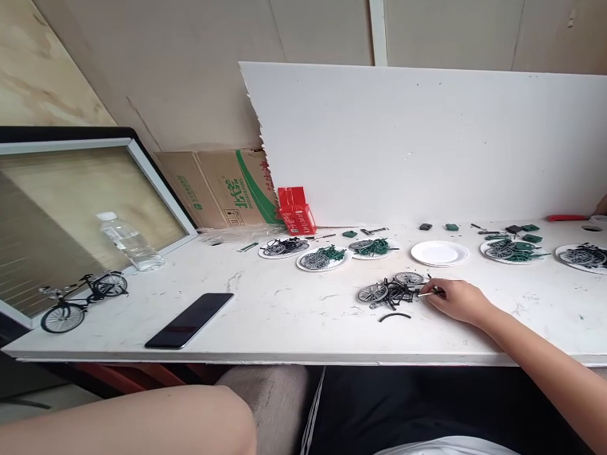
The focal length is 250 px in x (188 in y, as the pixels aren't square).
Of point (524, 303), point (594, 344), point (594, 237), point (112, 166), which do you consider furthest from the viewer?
point (112, 166)

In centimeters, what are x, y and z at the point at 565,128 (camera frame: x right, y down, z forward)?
(65.9, -34.8, 50.6)

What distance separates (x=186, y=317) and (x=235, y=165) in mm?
597

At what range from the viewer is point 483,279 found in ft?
1.468

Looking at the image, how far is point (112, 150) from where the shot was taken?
947mm

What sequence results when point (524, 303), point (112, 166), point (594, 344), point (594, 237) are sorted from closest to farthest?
point (594, 344) < point (524, 303) < point (594, 237) < point (112, 166)

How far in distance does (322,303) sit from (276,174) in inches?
22.48

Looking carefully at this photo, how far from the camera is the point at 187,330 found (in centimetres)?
54.3

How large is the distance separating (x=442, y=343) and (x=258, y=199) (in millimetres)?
798

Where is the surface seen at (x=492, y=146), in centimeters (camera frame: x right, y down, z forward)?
(50.5, -30.1, 58.9)

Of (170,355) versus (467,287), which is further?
(170,355)

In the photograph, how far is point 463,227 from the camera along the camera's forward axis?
719mm

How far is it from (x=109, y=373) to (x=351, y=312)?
0.702 metres

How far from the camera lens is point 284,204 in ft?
2.886

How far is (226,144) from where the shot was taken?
876mm

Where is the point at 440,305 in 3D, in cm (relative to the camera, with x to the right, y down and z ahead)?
(23.2, 17.9, 37.5)

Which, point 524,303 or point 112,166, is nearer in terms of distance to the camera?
point 524,303

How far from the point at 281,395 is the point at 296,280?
290 millimetres

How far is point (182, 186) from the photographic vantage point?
1058mm

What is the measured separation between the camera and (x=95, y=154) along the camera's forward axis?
3.043 feet

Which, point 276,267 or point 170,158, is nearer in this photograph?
point 276,267

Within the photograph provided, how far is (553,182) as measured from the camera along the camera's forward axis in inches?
23.40

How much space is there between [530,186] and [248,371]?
3.121 ft
